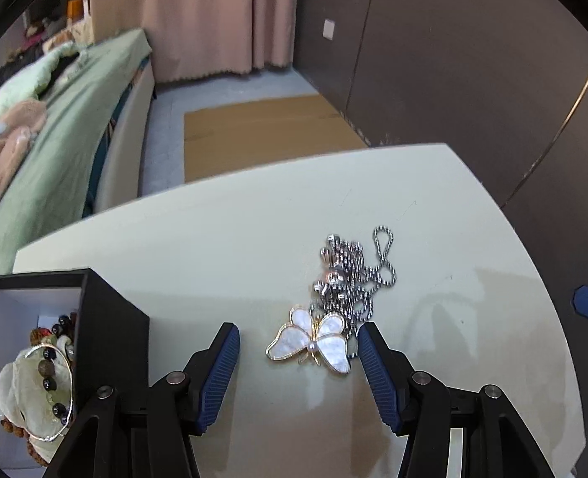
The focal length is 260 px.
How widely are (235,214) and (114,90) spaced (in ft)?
2.169

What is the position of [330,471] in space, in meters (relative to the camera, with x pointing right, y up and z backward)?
(0.017, -0.109, -0.083)

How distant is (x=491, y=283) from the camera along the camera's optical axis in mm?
142

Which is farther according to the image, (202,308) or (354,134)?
(354,134)

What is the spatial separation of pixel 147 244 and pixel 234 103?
113.7cm

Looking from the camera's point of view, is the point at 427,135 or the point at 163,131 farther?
the point at 163,131

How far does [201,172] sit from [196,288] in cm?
75.3

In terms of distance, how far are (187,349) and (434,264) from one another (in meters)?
0.154

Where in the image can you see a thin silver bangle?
(54, 392)

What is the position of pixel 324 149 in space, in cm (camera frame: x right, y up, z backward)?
(10.9, 32.5, -88.9)

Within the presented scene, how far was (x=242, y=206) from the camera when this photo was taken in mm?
163

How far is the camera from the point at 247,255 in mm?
145

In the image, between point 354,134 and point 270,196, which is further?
point 354,134

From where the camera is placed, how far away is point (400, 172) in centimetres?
19.2

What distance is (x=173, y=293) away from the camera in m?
0.129

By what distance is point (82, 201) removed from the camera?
0.294 metres

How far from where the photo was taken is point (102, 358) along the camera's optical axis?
0.069m

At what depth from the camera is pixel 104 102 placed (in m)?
0.410
